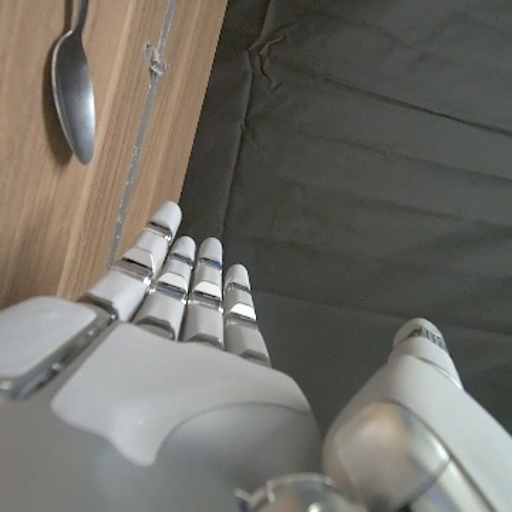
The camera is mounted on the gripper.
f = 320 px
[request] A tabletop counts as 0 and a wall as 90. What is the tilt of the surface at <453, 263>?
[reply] 87 deg
